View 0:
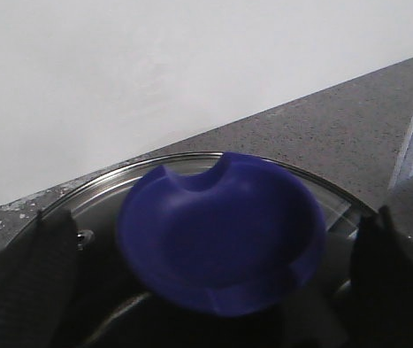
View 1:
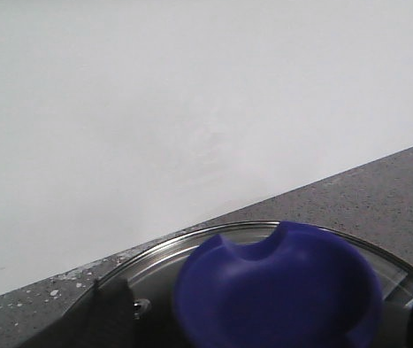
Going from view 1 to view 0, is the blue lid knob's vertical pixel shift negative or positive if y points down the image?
Negative.
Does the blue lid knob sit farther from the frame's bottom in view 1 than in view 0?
No.
